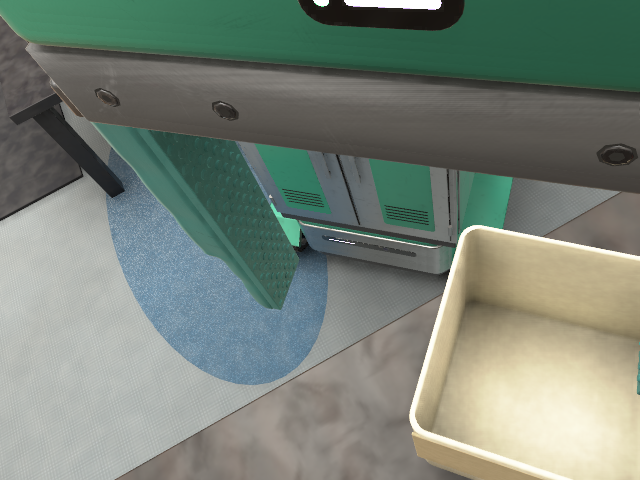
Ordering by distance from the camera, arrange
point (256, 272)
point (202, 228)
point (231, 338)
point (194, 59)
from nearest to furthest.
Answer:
1. point (194, 59)
2. point (202, 228)
3. point (256, 272)
4. point (231, 338)

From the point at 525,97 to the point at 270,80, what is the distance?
35mm

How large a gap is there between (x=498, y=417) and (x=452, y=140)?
0.327m

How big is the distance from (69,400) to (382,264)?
2.768 ft

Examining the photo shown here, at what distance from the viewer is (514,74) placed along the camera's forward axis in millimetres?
66

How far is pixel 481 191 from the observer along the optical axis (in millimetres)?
1255

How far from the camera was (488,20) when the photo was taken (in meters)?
0.060

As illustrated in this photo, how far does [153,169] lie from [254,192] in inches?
1.80

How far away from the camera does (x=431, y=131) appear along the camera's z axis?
0.081 m

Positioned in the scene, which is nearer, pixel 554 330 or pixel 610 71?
pixel 610 71

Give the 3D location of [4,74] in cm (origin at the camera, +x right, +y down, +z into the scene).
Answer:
(-78.4, -41.1, 139.3)

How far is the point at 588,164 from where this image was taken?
7.7 cm

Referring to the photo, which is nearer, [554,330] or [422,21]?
[422,21]

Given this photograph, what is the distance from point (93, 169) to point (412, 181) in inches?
40.02

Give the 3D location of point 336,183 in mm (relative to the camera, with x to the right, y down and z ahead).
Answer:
(30, -103, 1025)

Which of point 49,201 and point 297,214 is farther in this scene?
point 49,201

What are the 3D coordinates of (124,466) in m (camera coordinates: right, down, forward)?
(-0.446, 0.517, 1.280)

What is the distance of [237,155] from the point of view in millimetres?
171

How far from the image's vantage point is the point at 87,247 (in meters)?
1.613

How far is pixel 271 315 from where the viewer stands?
1.380 m

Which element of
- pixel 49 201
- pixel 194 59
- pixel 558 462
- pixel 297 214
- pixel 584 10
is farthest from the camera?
pixel 49 201

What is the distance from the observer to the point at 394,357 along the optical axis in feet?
1.317

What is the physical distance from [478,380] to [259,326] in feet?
3.391
